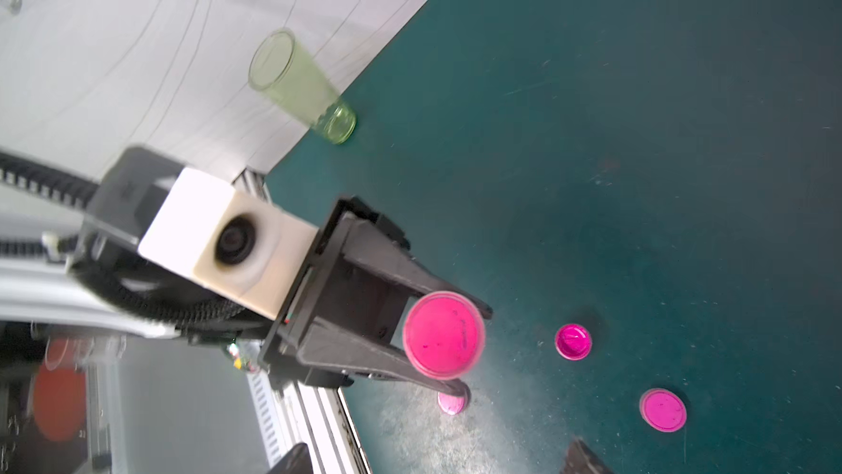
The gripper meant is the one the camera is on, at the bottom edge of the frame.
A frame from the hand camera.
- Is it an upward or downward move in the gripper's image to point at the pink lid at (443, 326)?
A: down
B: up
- B
